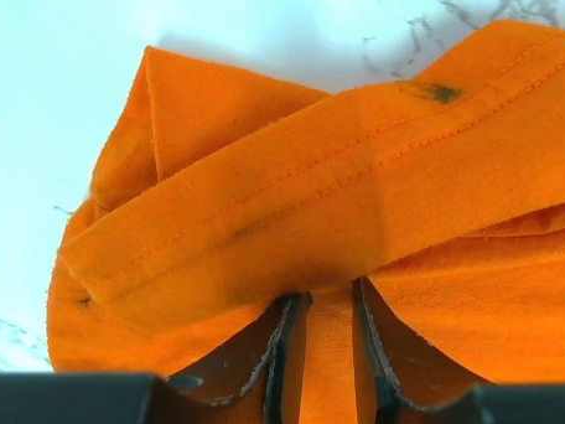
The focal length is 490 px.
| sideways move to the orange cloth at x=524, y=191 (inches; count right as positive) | 1.9 |
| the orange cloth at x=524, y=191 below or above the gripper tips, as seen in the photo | above |
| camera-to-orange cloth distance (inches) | 4.7 |
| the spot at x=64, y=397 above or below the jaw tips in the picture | below |
